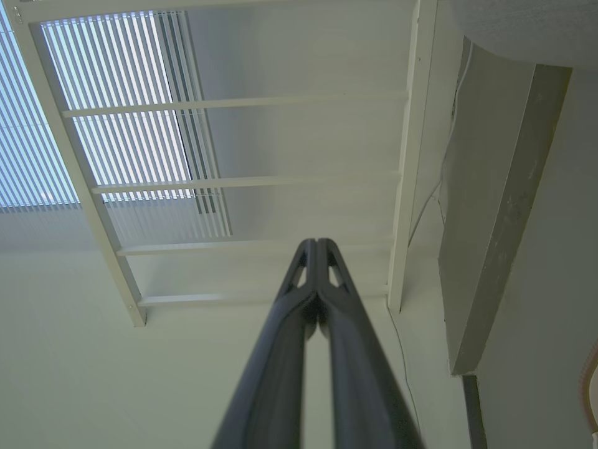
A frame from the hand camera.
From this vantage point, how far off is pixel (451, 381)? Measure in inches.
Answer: 35.7 in
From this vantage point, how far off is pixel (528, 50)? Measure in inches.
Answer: 9.5 in
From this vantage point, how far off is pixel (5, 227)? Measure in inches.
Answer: 44.1 in
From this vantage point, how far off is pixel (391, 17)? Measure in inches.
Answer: 31.2 in
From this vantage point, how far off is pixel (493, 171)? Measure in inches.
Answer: 25.8 in
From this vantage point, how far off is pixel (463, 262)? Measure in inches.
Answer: 32.0 in
